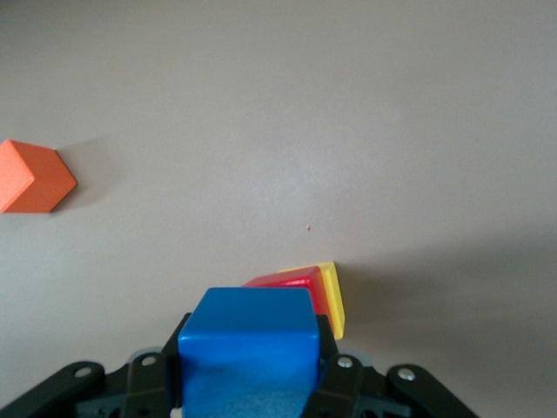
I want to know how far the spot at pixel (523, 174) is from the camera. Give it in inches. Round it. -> 10 in.
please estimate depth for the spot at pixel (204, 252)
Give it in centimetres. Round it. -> 31 cm.
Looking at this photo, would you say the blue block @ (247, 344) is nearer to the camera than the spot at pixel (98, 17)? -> Yes.
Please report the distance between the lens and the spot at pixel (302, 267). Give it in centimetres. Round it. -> 29 cm.
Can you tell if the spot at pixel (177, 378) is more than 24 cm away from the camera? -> No.
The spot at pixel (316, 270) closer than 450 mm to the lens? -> Yes.
